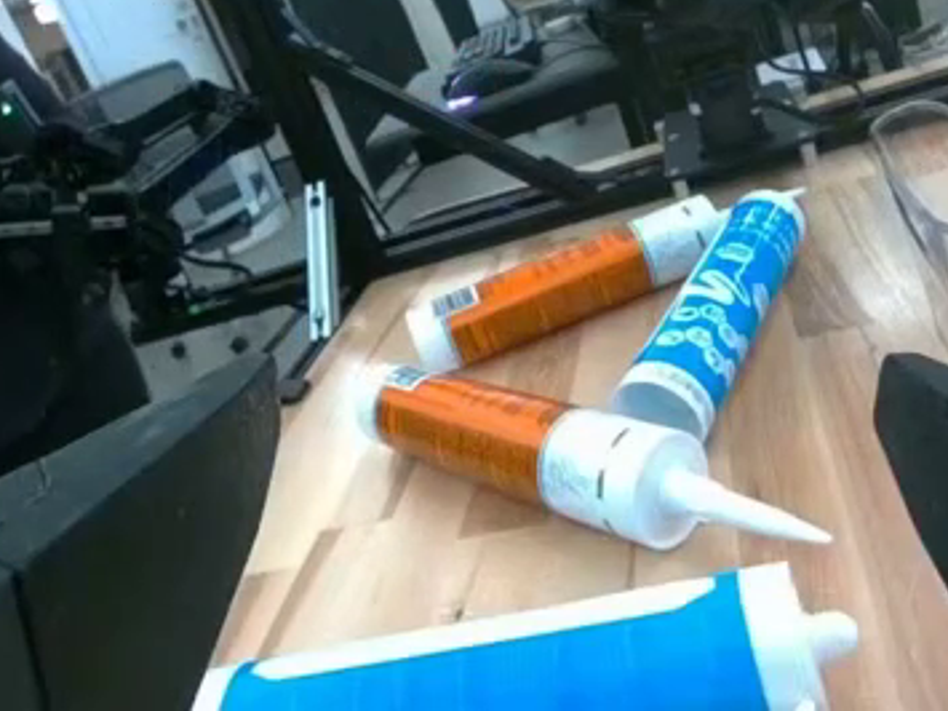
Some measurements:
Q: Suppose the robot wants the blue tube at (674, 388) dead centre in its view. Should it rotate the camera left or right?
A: Right
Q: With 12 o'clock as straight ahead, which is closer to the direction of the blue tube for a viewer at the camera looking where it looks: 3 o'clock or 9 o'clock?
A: 3 o'clock
